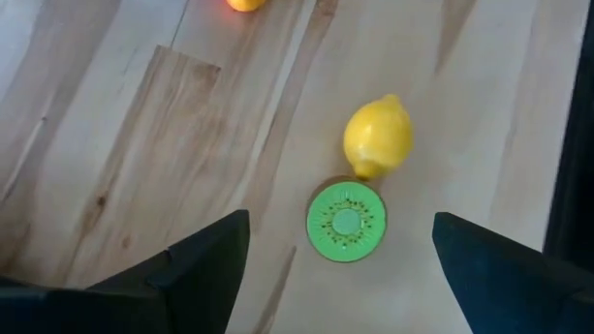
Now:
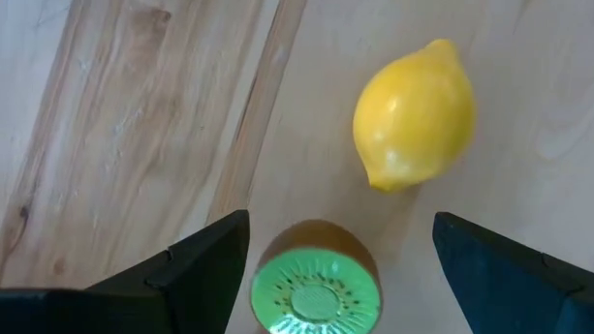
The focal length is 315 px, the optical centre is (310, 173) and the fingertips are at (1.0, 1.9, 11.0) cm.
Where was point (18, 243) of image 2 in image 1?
[95, 224]
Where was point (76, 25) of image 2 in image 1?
[153, 72]
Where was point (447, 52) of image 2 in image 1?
[395, 101]
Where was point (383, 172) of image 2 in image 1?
[363, 167]
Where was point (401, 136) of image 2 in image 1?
[373, 146]
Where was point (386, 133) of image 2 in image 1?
[365, 145]
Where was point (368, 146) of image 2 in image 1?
[353, 153]
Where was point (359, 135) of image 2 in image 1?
[347, 146]
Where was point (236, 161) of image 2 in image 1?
[263, 165]
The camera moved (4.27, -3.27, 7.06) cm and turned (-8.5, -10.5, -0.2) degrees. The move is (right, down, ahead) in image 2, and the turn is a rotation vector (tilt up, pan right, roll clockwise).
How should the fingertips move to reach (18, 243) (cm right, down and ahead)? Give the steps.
In image 1: (95, 224)
Lens distortion: small
With the camera's turn undone = (95, 224) rotated by (8.5, 10.5, 0.2) degrees = (173, 174)
Shift in x = 173 - 18 = 155 px
Pixels from centre = 173 - 310 = -137 px
Depth = (focal length * move right - pixels from centre * move ahead) / shift = (315 * 4.27 - (-137) * 7.06) / 155 = (1345.05 - (-967.22)) / 155 = 2312.27 / 155 = 14.9 cm
Right of the camera: about -14.0 cm
Down from the camera: about 3.4 cm
Offset = (right, down, depth) - fingertips = (-14.0, 3.4, 14.9) - (1.0, 1.9, 11.0) = (-15.0, 1.5, 3.9) cm
Between the fingers? no
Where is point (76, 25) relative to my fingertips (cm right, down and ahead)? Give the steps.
In image 1: (153, 72)
Lens distortion: small
With the camera's turn undone = (153, 72) rotated by (8.5, 10.5, 0.2) degrees = (213, 27)
Shift in x = 213 - 76 = 137 px
Pixels from centre = 213 - 310 = -97 px
Depth = (focal length * move right - pixels from centre * move ahead) / shift = (315 * 4.27 - (-97) * 7.06) / 137 = (1345.05 - (-684.82)) / 137 = 2029.87 / 137 = 14.8 cm
Right of the camera: about -11.2 cm
Down from the camera: about -7.1 cm
Offset = (right, down, depth) - fingertips = (-11.2, -7.1, 14.8) - (1.0, 1.9, 11.0) = (-12.2, -9.0, 3.8) cm
Between the fingers? no
